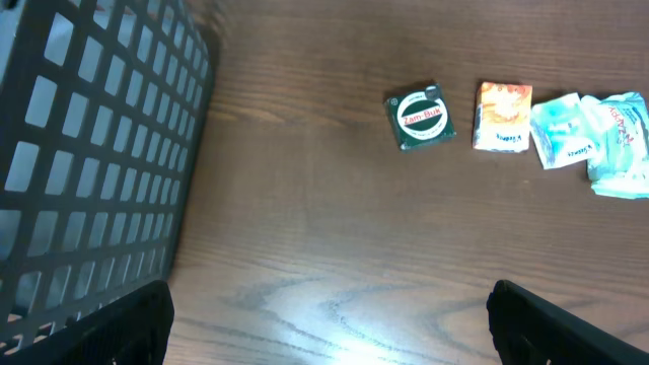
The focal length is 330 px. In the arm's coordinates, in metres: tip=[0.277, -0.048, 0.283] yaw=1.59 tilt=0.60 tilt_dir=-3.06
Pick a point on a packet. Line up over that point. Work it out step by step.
Packet: pixel (501, 133)
Where the gripper would land: (337, 249)
Gap right in the image ~ 0.182 m
Gap up in the image ~ 0.129 m
Image right, in the arm's axes = (cos(yaw), sin(yaw)) = (cos(1.59), sin(1.59)) = (-0.019, 1.000)
Image up, in the arm's axes = (-sin(yaw), cos(yaw)) = (-1.000, -0.019)
Move = gap right * image right + gap up * image up = 0.182 * (-0.019, 1.000) + 0.129 * (-1.000, -0.019) = (-0.132, 0.180) m
Goal = tip + move = (0.277, -0.048) + (-0.132, 0.180) = (0.145, 0.132) m
Distance to move = sqrt((-0.132)**2 + 0.180**2) = 0.223 m
Lined up before the move (within 0.02 m)? 0.223 >= 0.02, so no
